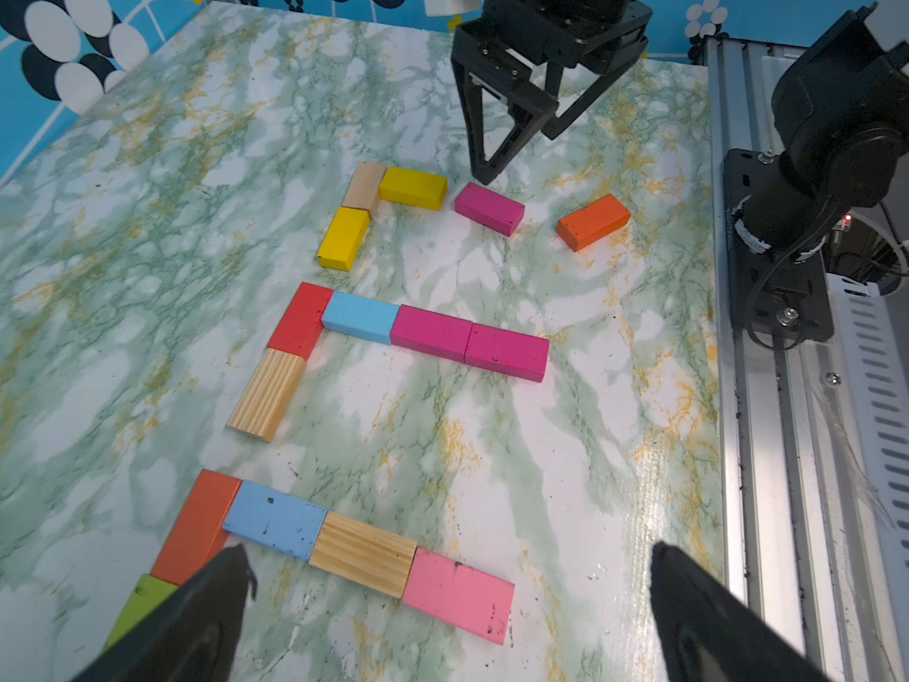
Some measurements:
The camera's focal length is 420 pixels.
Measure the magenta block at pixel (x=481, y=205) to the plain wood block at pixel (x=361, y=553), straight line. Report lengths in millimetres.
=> Just about 283 mm.
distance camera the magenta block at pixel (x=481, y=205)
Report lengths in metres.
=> It's 0.388 m away.
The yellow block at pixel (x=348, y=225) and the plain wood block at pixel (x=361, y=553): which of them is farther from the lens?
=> That's the yellow block.
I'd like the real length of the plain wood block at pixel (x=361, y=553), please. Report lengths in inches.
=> My estimate is 2.3 in.
